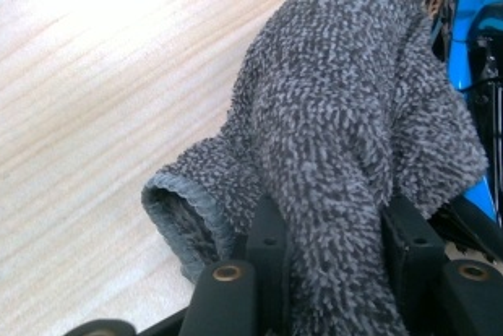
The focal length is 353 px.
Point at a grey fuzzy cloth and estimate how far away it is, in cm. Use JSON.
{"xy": [343, 122], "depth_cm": 8.0}
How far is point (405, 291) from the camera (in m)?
0.070
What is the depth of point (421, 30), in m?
0.103
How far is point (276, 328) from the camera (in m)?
0.073
